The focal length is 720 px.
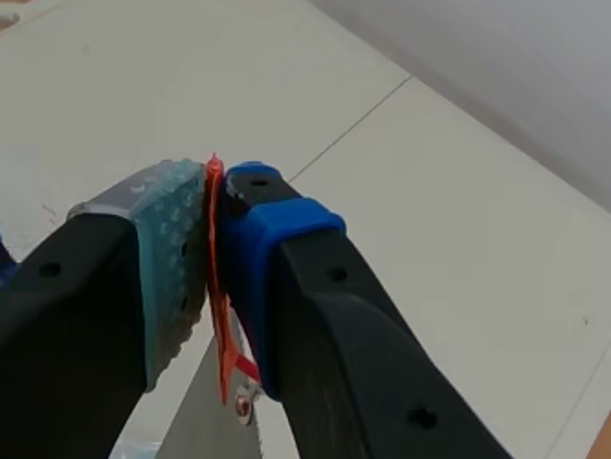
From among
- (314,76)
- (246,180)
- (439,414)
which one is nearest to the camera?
(439,414)

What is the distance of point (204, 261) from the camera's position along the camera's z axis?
12.7cm

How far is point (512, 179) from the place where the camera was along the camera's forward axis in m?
0.60

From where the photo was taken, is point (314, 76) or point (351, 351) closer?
point (351, 351)

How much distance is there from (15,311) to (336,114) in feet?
1.73

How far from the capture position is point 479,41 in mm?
734

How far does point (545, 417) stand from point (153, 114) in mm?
355

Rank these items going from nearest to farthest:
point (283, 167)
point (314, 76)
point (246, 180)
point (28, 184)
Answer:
point (246, 180), point (28, 184), point (283, 167), point (314, 76)

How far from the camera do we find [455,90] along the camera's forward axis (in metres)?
0.79

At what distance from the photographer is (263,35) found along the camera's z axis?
62.5 centimetres

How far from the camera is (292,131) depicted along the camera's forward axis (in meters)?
0.57

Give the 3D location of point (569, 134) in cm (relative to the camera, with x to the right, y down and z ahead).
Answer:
(27.2, -9.8, 74.2)

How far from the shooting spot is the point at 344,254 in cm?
9.7

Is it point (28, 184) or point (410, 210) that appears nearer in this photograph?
point (28, 184)

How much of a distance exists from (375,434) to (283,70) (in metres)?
0.56

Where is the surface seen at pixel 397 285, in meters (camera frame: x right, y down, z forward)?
(0.065, 0.039, 0.519)

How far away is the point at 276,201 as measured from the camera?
0.358 feet

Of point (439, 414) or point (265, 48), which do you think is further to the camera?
point (265, 48)

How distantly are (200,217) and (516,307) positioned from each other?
0.45 m

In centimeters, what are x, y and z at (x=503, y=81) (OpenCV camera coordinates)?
(20.7, -15.5, 74.9)

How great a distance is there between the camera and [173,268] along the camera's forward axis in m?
0.11

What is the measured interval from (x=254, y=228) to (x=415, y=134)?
51.3cm

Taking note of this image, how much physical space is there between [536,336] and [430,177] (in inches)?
5.75
